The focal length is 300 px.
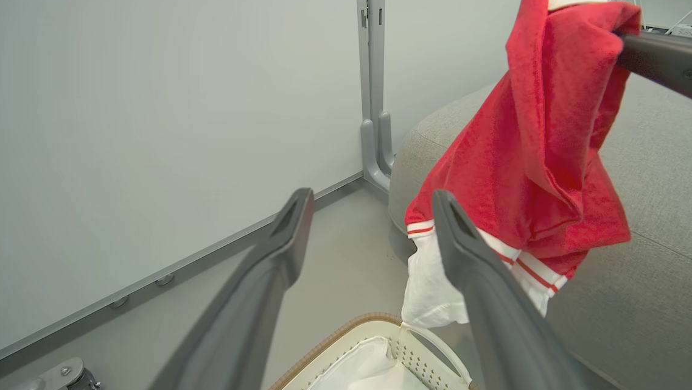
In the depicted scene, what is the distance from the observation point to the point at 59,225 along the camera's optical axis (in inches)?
19.21

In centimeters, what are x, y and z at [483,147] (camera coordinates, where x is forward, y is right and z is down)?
(20.0, 9.6, -3.3)

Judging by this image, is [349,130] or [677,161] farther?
[349,130]

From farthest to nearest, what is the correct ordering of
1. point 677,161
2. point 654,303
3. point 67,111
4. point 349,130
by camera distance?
1. point 349,130
2. point 67,111
3. point 677,161
4. point 654,303

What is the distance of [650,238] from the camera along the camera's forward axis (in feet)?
1.02

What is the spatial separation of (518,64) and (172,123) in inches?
21.37

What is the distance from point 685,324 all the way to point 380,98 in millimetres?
705

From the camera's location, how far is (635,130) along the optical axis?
0.42 m

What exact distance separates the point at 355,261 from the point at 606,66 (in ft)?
2.09

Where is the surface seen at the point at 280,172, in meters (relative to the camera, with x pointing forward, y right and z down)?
(0.707, -0.153, -0.053)

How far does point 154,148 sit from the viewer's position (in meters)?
0.52

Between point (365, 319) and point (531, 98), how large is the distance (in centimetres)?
38.6

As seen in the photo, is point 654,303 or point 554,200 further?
point 654,303

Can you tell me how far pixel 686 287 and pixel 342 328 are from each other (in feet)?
1.36

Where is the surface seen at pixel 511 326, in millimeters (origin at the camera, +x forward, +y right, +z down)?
(61, 35, 28)

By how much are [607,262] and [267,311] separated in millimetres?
429

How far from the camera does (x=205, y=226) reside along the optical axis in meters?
0.66

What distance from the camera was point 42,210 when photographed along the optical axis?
18.25 inches

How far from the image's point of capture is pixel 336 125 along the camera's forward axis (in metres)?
0.74

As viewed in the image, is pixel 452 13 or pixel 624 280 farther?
pixel 452 13

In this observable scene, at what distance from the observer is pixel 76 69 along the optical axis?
16.16 inches

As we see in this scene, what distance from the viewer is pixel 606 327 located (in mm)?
356

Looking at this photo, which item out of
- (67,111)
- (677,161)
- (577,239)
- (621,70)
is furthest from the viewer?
(67,111)
